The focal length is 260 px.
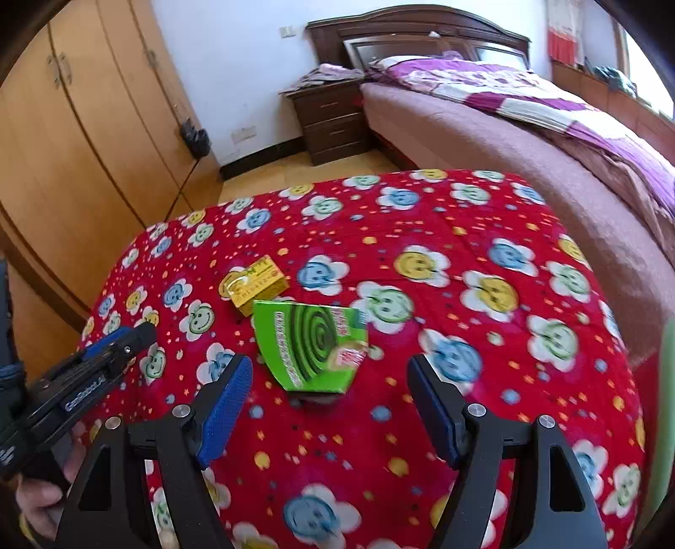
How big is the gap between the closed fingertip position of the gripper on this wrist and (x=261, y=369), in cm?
5.6

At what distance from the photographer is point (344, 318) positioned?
149 millimetres

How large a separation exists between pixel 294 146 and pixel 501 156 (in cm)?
157.0

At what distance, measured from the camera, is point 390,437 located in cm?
11.4

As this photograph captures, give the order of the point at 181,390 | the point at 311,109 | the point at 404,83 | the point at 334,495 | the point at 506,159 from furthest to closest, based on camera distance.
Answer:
the point at 311,109, the point at 404,83, the point at 506,159, the point at 181,390, the point at 334,495

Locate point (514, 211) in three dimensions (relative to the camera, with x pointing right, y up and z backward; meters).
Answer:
(0.168, 0.071, -0.188)

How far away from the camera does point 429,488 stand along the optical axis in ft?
0.300

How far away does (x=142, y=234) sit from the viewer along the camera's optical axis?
1.100ft

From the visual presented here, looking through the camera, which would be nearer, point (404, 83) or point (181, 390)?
point (181, 390)

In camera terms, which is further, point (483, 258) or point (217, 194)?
point (217, 194)

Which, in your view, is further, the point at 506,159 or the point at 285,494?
the point at 506,159

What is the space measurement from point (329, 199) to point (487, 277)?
167mm

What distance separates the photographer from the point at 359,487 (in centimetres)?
10.1

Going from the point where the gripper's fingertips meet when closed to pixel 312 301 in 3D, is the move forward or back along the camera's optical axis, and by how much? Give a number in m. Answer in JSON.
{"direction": "forward", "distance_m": 0.050}

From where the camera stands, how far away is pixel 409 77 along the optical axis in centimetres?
97.5

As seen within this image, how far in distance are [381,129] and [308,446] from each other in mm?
1473

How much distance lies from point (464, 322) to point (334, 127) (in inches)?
62.64

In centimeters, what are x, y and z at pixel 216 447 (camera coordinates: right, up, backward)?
(-3.8, -5.2, -6.8)

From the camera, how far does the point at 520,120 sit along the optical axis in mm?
540

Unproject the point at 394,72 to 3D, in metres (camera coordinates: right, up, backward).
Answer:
(0.341, 1.172, -1.024)

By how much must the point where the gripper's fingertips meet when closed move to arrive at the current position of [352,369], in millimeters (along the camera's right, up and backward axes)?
(10, -8, -9)

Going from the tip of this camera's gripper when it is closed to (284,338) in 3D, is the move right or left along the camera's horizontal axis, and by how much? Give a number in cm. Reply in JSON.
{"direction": "left", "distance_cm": 2.8}

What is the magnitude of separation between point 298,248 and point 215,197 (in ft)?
5.157

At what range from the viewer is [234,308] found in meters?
0.193

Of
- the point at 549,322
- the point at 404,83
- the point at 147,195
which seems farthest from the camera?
the point at 404,83

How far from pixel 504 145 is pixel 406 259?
64.0 centimetres

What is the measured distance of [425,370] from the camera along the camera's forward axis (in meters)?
0.097
